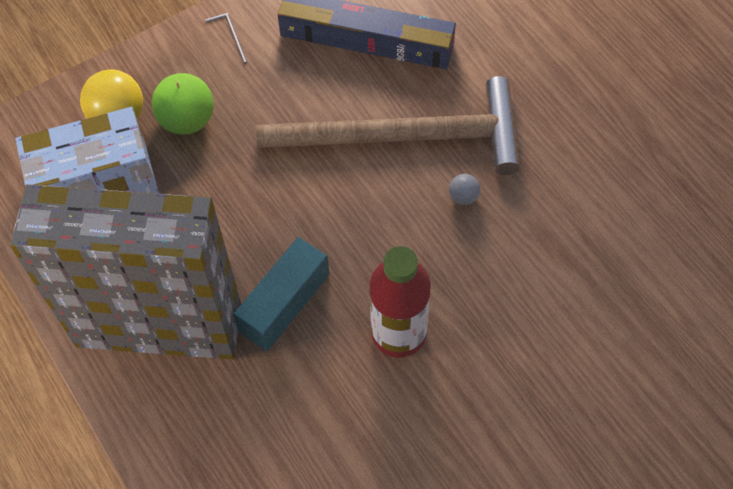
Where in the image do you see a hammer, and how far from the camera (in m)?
(412, 129), 1.221 m

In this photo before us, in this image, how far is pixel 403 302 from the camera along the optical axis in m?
1.021

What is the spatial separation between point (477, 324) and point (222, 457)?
0.283 metres

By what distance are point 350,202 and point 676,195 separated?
1.135ft

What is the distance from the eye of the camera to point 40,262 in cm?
96.3

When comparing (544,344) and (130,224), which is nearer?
(130,224)

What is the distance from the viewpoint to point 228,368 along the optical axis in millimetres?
1125

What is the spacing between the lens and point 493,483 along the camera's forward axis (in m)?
1.069

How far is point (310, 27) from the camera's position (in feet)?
4.202

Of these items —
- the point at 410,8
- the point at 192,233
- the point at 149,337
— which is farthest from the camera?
the point at 410,8

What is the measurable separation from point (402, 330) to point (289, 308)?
4.79 inches

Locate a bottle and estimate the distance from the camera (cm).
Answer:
[399, 303], 102.2 cm

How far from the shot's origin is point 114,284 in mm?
990

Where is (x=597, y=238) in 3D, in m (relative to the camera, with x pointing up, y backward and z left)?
(0.006, -1.184, -0.241)

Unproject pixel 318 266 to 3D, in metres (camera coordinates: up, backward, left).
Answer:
(-0.022, -1.124, 0.047)

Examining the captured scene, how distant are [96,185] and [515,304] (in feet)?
1.457

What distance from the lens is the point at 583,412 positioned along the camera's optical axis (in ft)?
3.605

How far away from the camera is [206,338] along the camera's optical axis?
1083 mm

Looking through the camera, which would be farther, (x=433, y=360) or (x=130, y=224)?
(x=433, y=360)
